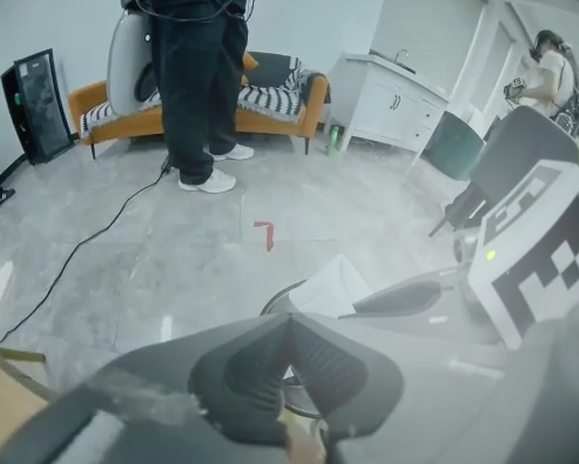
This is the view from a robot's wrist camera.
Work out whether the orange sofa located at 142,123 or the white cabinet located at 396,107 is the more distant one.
white cabinet
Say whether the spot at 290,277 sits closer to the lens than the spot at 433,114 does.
yes
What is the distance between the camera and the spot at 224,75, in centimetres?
56.5
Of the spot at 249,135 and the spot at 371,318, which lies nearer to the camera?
spot at 371,318
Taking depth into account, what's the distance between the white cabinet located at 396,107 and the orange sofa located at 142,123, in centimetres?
182.7
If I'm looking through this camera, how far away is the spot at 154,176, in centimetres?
82.3
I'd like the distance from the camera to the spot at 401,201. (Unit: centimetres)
106.6
